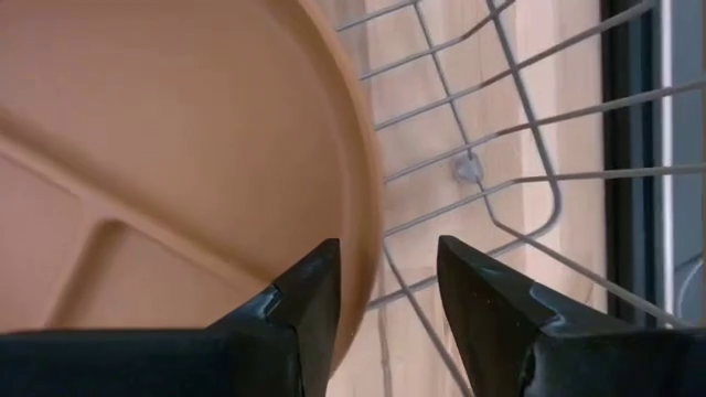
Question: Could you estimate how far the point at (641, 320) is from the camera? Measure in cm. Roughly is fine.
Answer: 21 cm

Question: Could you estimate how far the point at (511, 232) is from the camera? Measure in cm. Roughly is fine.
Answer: 22 cm

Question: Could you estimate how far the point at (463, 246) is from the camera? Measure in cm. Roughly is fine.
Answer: 9 cm

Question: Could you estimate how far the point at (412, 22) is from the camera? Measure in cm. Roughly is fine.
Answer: 20 cm

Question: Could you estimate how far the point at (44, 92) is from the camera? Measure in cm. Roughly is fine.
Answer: 15 cm

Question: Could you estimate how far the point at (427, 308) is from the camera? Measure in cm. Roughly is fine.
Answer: 22 cm

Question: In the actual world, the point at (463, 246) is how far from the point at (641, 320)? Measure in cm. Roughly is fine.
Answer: 20 cm

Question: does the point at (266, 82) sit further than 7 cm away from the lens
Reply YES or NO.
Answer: YES

